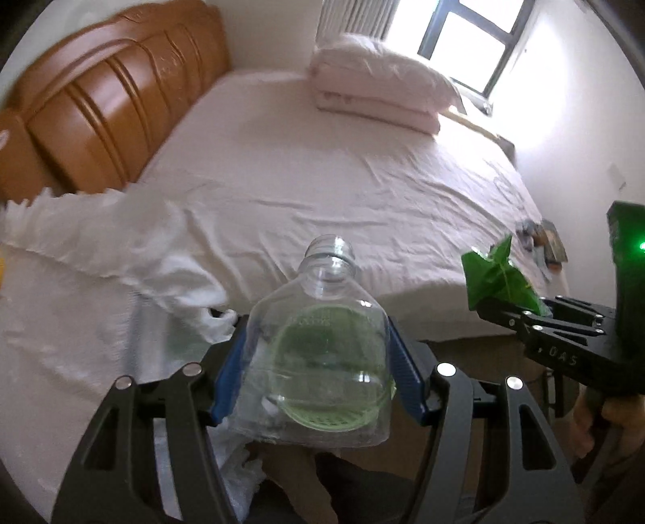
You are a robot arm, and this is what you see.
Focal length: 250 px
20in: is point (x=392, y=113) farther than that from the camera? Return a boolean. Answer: true
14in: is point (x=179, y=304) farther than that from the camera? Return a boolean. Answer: false
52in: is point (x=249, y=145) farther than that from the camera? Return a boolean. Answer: false
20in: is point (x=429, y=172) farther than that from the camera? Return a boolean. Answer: true
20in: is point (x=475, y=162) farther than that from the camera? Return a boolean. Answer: true
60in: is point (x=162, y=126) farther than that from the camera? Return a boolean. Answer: false
